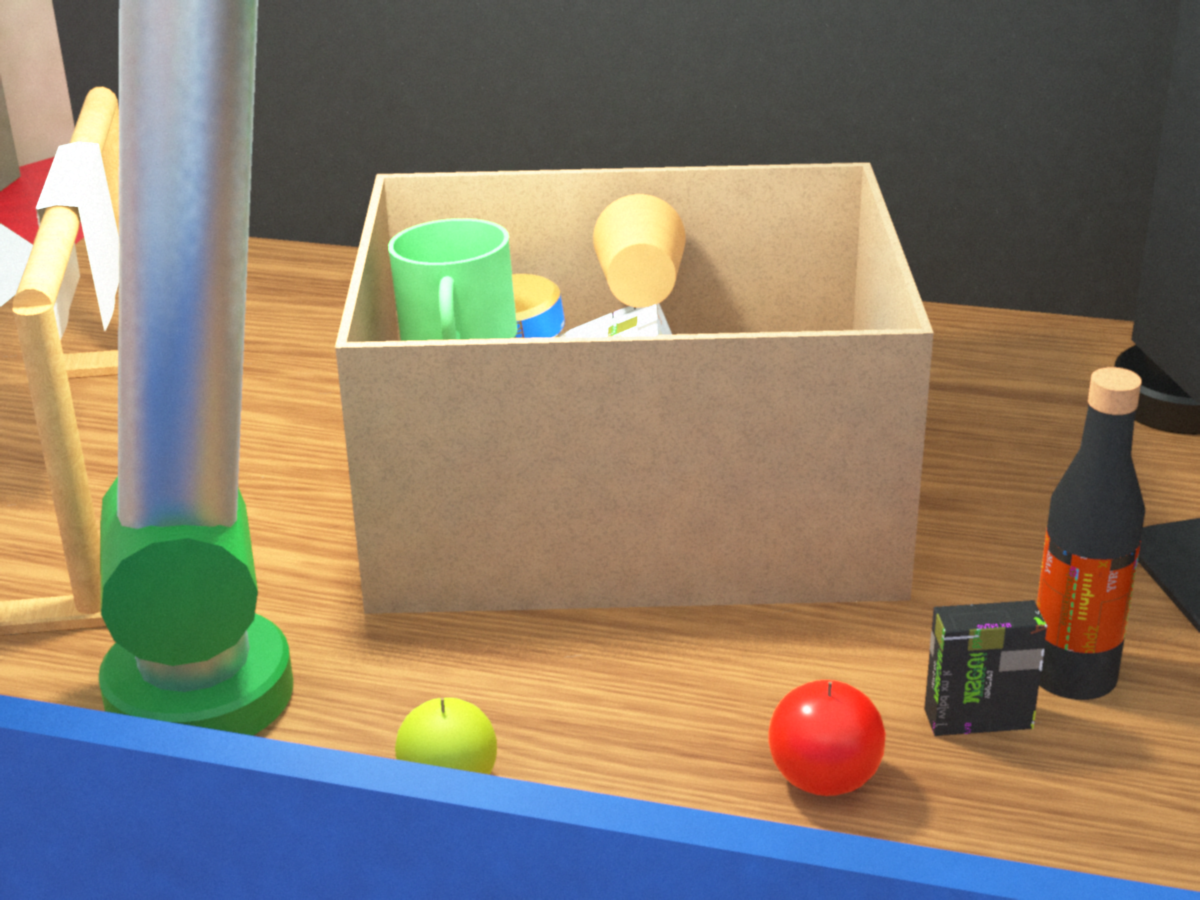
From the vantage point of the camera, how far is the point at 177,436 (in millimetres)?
1090

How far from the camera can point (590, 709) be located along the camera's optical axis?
3.989ft

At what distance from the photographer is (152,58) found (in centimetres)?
97.9

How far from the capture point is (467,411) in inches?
48.35

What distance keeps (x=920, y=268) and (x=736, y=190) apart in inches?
12.65

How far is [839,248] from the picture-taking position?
149.1 cm

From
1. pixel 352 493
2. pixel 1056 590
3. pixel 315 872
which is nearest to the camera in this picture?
pixel 315 872

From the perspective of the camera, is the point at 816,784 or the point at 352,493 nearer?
the point at 816,784

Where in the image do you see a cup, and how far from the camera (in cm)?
[640, 248], 137.3 cm

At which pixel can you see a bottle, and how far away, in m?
(1093,547), 1.151 m

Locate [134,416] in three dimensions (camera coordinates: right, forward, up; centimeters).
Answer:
(-28.3, 109.1, 2.0)

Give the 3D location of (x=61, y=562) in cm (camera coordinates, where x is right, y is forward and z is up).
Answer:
(-41.3, 138.0, -8.6)

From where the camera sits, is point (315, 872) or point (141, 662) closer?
point (315, 872)

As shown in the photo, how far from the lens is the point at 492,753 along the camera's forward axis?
3.700 feet

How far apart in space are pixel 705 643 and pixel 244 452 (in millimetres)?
464

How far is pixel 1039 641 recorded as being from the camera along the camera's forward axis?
3.775 feet

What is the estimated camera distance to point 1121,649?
3.966ft

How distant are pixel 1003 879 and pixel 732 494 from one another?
59.7 cm

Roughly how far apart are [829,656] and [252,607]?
402mm
